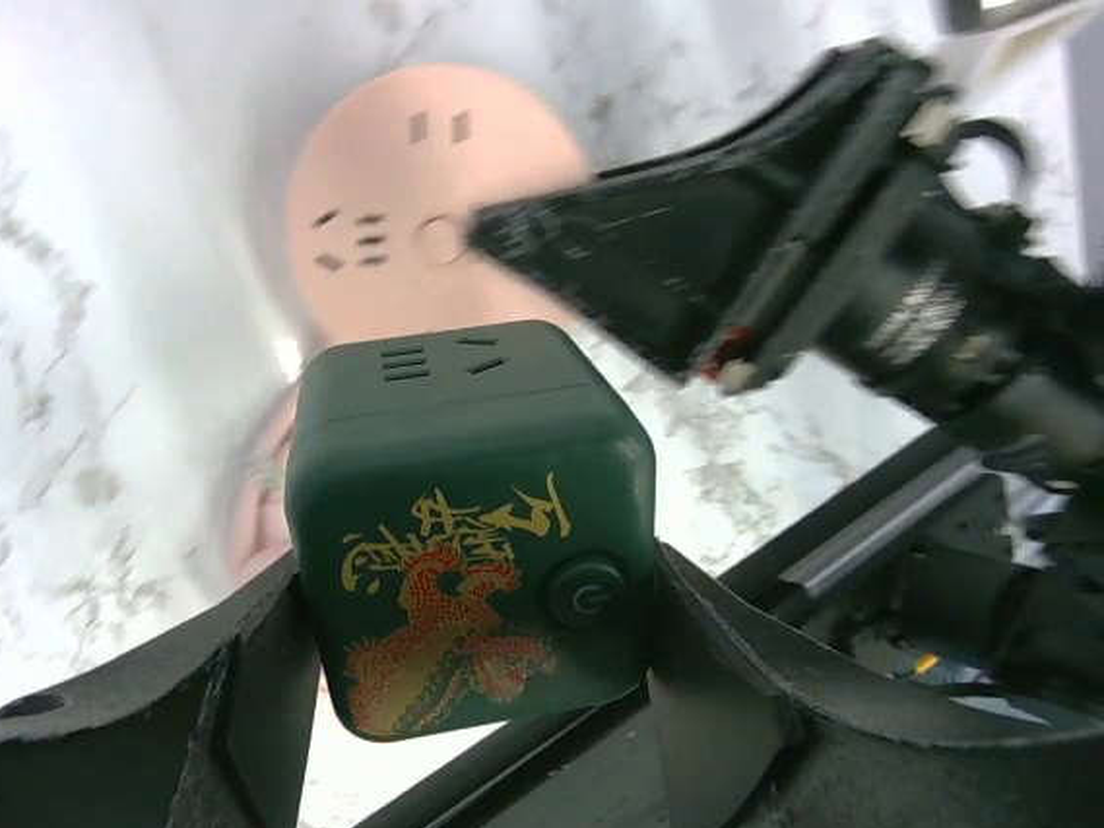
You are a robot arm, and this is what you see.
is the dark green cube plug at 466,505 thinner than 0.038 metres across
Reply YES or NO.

NO

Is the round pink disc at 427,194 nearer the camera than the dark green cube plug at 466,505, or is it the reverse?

That's the dark green cube plug.

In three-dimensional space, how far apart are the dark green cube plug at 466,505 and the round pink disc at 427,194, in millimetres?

Somewhere around 155 millimetres.

